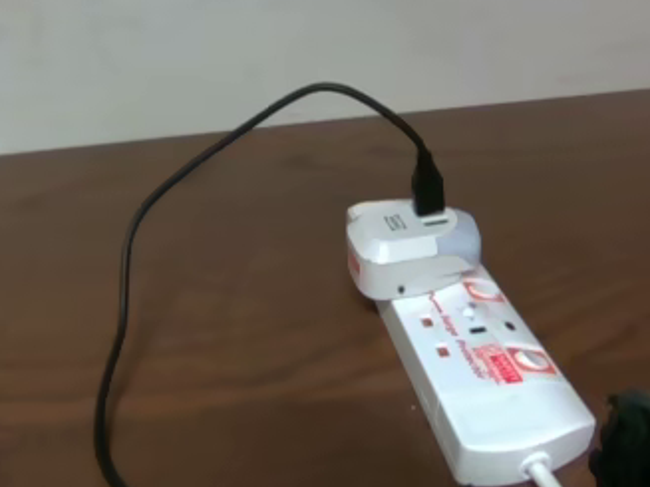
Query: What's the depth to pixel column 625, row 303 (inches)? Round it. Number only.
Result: 15
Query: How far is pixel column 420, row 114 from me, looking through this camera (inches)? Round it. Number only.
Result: 25
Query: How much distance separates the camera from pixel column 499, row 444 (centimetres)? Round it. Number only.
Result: 28
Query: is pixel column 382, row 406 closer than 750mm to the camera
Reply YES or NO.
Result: YES
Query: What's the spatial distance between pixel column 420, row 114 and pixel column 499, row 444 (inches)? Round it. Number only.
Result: 16
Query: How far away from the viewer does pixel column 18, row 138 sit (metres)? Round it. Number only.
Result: 0.58
